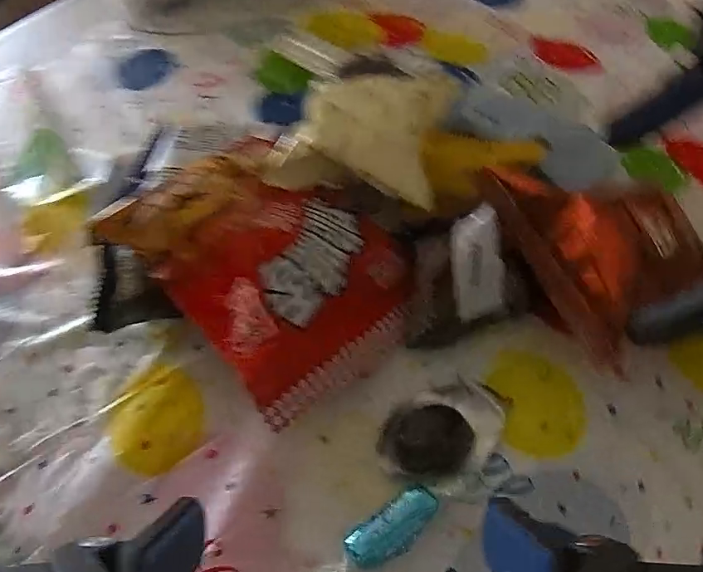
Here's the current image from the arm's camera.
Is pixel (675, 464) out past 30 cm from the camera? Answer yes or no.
No
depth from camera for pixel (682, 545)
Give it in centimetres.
18.2 cm
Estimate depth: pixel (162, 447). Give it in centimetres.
21.7 cm
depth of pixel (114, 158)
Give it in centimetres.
32.3 cm
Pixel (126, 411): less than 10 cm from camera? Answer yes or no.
No
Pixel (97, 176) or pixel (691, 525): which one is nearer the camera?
Pixel (691, 525)
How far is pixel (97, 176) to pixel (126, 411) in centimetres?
14.9 cm
